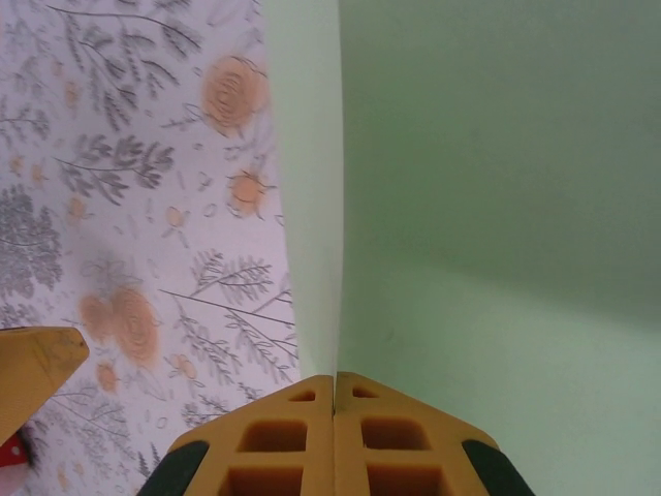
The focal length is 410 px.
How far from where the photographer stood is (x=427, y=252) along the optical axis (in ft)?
0.417

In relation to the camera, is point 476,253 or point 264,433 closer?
point 264,433

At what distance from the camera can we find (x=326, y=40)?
0.132 meters

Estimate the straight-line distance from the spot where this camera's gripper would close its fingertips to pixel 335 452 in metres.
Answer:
0.032

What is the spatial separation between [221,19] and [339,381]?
14.1 centimetres

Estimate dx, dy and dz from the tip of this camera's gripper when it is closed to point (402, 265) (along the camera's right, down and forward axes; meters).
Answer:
(0.022, -0.028, 0.038)

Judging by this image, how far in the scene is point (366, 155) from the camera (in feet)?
0.434

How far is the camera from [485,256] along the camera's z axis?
0.118m

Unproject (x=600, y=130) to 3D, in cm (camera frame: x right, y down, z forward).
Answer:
(6.5, -2.8, 9.8)

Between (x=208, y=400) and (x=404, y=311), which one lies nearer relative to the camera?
(x=404, y=311)

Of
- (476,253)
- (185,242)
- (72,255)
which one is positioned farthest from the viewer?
(72,255)

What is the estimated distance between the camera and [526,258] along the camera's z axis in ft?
0.367

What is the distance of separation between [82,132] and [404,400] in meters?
0.226

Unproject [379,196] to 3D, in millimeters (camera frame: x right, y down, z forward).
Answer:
(16, -16, 132)

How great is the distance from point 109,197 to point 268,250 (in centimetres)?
11.1

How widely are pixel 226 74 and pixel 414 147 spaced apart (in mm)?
83

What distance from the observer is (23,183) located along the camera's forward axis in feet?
0.884

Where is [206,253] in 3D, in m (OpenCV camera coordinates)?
(-0.056, 0.003, 0.183)

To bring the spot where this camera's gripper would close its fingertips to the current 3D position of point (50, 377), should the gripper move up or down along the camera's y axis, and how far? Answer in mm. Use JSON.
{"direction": "down", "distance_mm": 26}

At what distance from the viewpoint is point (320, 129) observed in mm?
139

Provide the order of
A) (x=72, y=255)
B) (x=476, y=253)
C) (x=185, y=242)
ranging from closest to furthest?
1. (x=476, y=253)
2. (x=185, y=242)
3. (x=72, y=255)

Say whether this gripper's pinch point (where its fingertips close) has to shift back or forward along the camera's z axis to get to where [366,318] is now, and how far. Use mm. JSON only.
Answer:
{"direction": "forward", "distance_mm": 49}

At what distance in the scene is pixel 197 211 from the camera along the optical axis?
0.181 meters

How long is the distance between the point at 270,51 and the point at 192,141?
2.12 inches

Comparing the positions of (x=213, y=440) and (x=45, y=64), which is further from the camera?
(x=45, y=64)

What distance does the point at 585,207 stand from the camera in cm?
10.2

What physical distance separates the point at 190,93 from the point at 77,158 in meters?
0.102
